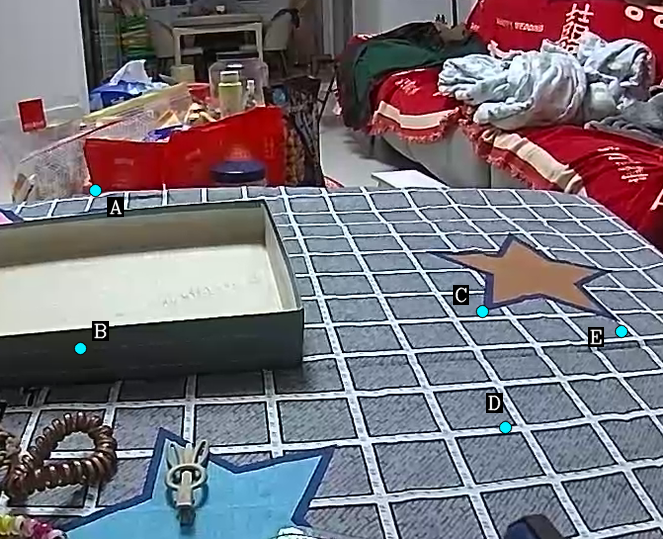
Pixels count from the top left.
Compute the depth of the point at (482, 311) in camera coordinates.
It's about 0.424 m away.
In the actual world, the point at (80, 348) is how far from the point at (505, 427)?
Somewhere around 0.236 m.
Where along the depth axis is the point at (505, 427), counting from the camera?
0.305 m from the camera.
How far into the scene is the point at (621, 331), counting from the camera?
It's roughly 0.403 m from the lens.
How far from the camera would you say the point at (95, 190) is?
That's 0.980 m.
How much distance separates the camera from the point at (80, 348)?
Around 0.317 m.
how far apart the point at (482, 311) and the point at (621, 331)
The distance is about 0.106 m.
